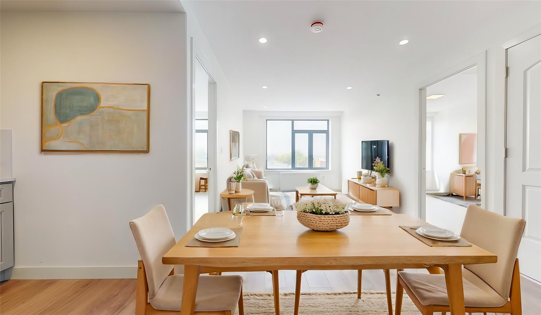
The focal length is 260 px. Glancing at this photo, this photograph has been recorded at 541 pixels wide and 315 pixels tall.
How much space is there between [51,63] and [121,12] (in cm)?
79

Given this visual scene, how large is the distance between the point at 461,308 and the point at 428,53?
3.27 m

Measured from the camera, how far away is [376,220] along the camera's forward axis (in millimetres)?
1722

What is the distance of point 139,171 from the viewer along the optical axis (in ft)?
7.82

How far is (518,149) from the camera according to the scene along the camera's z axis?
2.47 meters

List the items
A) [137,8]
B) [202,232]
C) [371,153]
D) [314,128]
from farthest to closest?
[314,128] → [371,153] → [137,8] → [202,232]

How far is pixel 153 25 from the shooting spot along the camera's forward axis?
2.37 meters

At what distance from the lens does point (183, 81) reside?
93.7 inches

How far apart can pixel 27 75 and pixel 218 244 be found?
98.6 inches

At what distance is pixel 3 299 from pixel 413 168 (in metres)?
4.97

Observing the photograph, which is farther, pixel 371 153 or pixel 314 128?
pixel 314 128

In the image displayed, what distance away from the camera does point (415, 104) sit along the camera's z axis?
4047 mm

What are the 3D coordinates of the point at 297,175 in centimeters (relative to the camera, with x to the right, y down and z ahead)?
(84, 58, 816)

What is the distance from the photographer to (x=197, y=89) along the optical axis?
18.0 ft

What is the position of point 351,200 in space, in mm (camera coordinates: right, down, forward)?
(1940, 1029, 6152)

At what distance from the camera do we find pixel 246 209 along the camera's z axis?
1935mm

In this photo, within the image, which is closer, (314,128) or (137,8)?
(137,8)

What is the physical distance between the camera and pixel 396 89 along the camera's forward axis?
477 cm

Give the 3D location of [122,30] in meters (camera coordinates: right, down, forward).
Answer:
(-1.36, -1.17, 2.36)

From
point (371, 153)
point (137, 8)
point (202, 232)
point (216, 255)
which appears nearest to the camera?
point (216, 255)

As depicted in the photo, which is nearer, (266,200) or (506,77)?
(506,77)

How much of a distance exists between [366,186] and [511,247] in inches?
164

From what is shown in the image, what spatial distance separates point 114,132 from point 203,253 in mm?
1779
